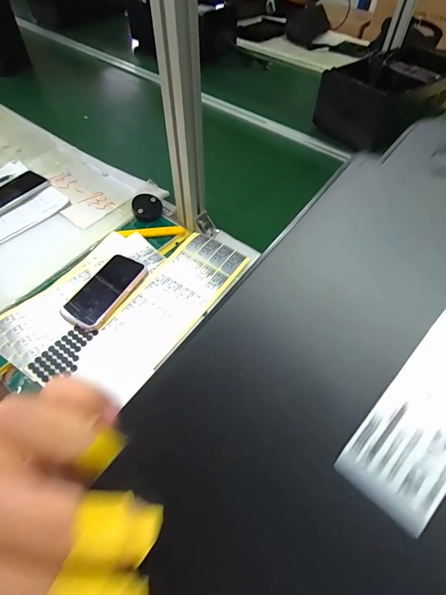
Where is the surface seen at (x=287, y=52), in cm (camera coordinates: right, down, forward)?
(23.1, -87.0, 119.2)

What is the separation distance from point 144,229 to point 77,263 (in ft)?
0.456

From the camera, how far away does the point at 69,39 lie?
135.7cm

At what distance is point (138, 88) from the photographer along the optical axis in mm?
1152

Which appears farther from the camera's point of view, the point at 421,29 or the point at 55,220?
the point at 421,29

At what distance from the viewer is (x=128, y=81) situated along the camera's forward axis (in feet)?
3.994

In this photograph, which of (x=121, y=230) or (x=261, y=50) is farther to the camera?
(x=261, y=50)

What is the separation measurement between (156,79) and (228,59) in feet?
0.826

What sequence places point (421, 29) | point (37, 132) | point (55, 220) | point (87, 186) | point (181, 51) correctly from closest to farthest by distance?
point (181, 51) < point (55, 220) < point (87, 186) < point (37, 132) < point (421, 29)

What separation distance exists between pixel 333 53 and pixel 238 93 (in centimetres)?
41.8

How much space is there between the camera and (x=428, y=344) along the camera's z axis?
3.79 inches

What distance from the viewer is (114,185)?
28.83 inches

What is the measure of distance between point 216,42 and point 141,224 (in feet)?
2.751

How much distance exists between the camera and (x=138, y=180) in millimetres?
715

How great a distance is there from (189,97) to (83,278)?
340 millimetres

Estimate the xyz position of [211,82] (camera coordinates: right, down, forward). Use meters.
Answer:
(-0.040, -0.725, 1.134)

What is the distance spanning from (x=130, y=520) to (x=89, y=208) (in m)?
0.688

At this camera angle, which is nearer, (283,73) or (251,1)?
(283,73)

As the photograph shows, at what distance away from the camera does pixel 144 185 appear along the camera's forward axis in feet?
2.292

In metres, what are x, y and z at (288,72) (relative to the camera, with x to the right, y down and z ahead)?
(0.226, -0.774, 1.153)

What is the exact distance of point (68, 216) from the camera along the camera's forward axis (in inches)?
26.38

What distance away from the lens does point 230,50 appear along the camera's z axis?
44.70 inches

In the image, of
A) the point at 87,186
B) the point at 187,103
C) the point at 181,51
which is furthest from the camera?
the point at 87,186
